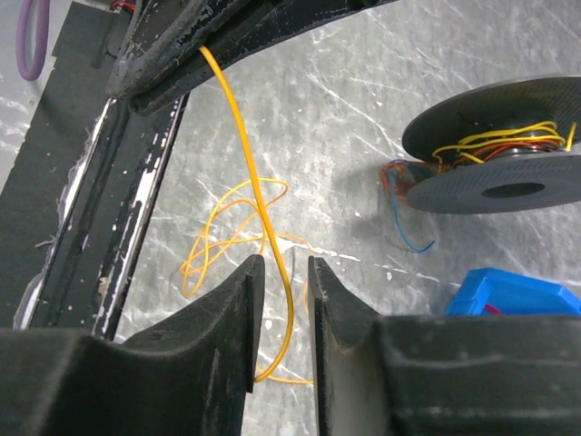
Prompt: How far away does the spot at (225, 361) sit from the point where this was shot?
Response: 0.086 meters

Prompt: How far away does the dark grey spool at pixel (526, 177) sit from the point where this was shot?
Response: 0.322 meters

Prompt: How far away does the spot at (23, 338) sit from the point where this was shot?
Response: 0.034 meters

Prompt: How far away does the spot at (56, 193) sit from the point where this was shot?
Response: 0.358 meters

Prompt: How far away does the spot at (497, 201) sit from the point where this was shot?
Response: 0.400 meters

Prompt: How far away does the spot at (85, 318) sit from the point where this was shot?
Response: 0.348 meters

